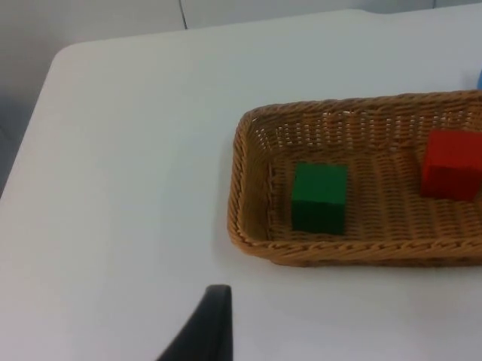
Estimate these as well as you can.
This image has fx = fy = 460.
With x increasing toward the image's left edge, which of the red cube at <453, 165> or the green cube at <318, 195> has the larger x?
the green cube
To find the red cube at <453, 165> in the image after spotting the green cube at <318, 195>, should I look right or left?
right
